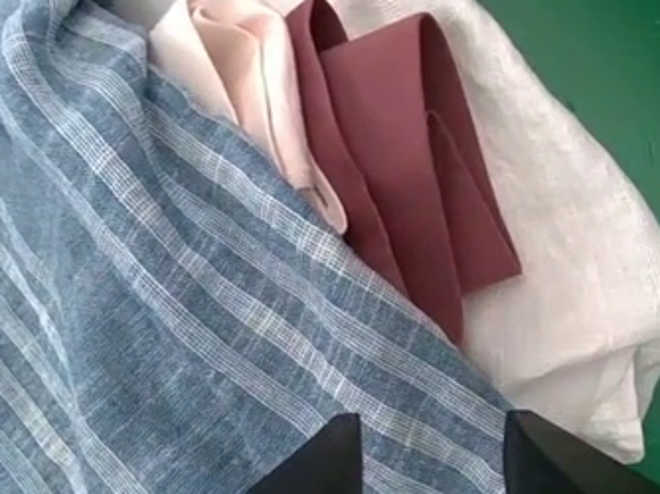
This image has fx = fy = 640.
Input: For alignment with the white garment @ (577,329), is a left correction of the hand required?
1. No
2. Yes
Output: 1
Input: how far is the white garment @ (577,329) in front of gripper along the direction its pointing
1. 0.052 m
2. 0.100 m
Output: 2
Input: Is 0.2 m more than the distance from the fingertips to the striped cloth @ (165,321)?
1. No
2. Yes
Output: 2
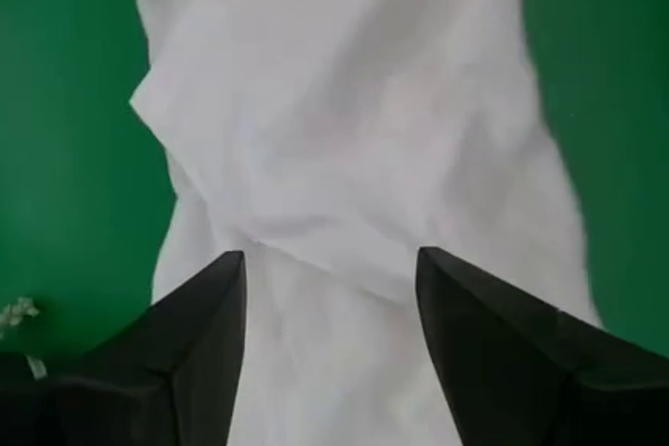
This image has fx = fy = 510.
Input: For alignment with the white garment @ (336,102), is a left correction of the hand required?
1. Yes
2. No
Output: 2
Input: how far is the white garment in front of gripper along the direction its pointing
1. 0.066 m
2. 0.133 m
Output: 2
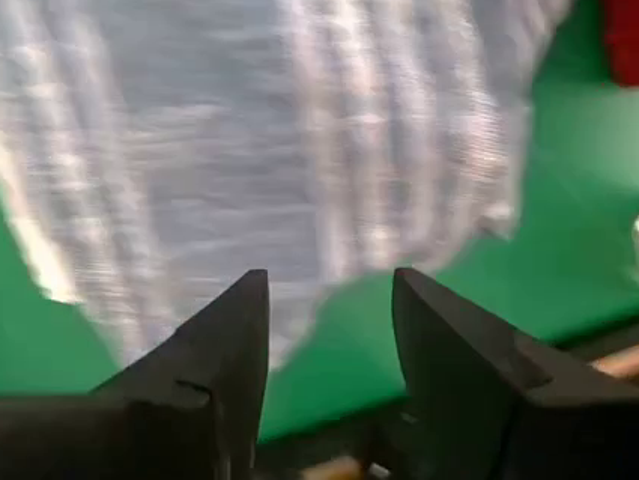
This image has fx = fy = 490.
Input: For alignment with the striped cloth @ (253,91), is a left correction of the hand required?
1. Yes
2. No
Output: 1
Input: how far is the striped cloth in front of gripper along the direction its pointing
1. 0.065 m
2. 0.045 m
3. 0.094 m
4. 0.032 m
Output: 1
